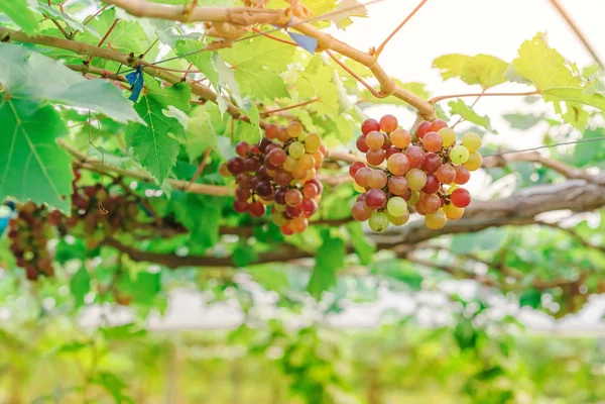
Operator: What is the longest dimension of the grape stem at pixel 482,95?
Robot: 11.5 centimeters.
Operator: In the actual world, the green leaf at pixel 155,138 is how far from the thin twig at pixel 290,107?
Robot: 15.3 centimeters.
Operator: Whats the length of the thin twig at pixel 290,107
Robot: 7.1 centimeters.
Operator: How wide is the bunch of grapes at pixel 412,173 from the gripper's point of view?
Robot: 12.7 centimeters.
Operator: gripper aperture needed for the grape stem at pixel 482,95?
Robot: 0.3 centimeters.
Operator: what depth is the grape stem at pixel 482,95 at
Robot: 98.4 centimeters.
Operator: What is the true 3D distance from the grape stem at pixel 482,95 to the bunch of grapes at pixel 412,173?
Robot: 14.2 centimeters.
